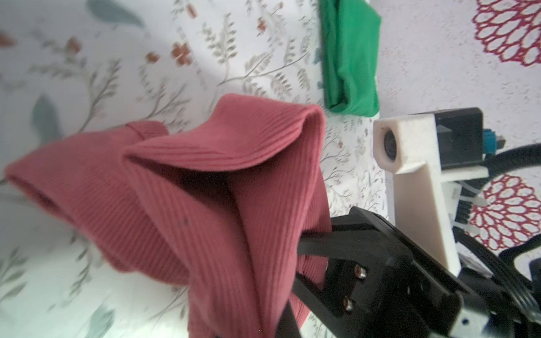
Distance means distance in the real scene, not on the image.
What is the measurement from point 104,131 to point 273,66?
0.576 ft

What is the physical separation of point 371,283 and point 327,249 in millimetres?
29

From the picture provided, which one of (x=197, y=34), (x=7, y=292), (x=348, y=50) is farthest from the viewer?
(x=348, y=50)

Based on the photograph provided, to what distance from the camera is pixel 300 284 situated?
145 mm

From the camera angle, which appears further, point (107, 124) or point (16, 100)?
point (107, 124)

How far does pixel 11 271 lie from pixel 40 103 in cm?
7.7

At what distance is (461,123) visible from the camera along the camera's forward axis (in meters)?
0.12

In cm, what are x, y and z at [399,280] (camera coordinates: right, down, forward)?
(7.4, 6.0, 13.0)

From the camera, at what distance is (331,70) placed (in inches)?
11.95

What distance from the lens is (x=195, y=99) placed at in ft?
0.54

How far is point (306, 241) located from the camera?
140 mm

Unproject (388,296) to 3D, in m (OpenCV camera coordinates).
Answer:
(0.068, 0.070, 0.131)

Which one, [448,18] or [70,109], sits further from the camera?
[448,18]

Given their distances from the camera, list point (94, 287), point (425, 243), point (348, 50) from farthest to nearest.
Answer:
point (348, 50) > point (425, 243) > point (94, 287)

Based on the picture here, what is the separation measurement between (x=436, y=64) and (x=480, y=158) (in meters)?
0.49

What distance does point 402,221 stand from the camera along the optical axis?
16.0 cm

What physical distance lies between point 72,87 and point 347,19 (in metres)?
0.32

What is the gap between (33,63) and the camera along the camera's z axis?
0.10 meters

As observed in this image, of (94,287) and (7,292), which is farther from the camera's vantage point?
(94,287)

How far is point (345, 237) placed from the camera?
14.0 centimetres

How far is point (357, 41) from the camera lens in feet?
1.04

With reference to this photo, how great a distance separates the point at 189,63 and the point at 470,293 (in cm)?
21.5

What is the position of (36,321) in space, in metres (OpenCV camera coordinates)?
(-0.115, 0.070, 0.101)
